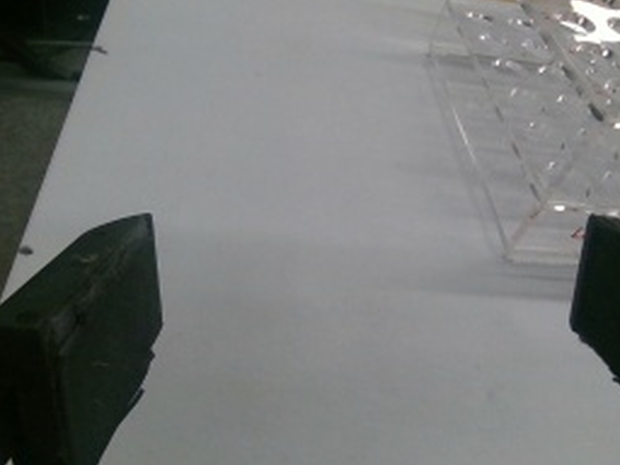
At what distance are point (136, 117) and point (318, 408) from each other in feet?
0.483

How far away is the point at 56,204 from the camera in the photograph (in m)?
0.190

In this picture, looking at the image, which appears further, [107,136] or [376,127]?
[376,127]

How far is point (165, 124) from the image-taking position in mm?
229

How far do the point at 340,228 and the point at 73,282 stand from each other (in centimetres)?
14.2

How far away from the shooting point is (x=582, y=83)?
0.568 ft

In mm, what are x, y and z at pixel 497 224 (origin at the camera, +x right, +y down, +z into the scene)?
(80, -4, 223)

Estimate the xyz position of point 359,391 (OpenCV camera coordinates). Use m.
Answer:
(0.015, 0.049, 0.163)

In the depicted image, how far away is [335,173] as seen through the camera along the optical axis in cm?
22.6

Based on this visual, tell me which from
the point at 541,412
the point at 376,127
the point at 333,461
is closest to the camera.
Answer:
the point at 333,461

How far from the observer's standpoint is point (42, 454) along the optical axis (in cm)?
6.6

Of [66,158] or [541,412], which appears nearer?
[541,412]

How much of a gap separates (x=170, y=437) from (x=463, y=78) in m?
0.243

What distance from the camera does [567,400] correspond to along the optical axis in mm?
173

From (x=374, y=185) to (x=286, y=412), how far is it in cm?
10.8

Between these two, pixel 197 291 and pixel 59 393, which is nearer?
pixel 59 393

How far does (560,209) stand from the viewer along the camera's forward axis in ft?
0.616

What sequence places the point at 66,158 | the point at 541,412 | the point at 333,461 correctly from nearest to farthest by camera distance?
the point at 333,461
the point at 541,412
the point at 66,158

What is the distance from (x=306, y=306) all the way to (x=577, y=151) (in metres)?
0.105

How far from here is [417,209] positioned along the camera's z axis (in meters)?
0.221

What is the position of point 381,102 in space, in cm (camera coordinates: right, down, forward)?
(3.6, -6.6, 26.7)

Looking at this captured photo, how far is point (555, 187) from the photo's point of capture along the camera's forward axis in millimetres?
182

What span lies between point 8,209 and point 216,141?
953mm
